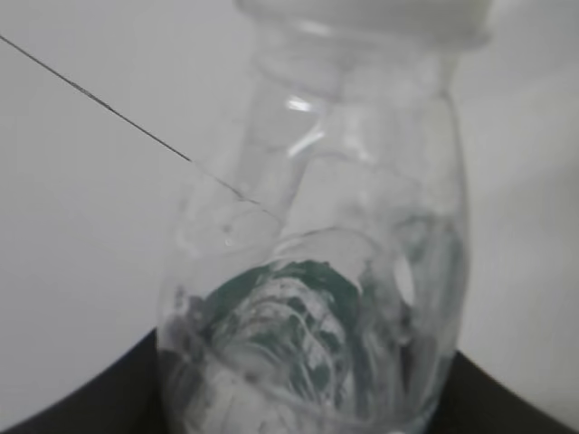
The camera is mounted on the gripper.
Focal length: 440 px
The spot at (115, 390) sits 8cm from the camera.
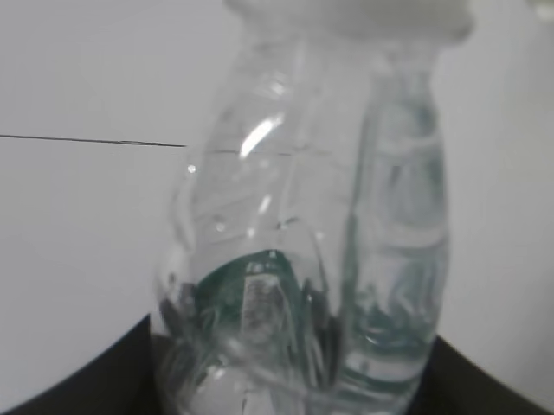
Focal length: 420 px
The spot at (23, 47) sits 25cm from the camera.
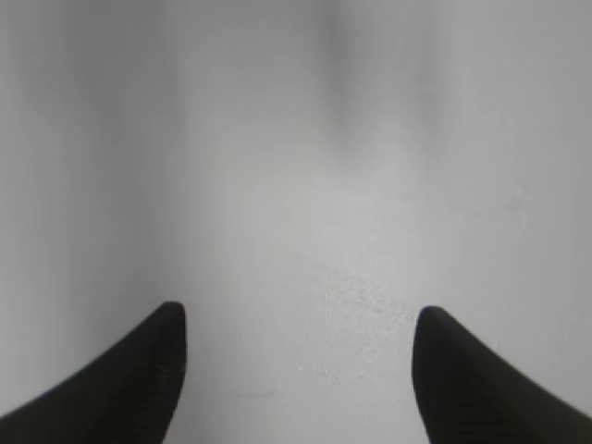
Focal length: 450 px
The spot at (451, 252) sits 21cm from the camera.
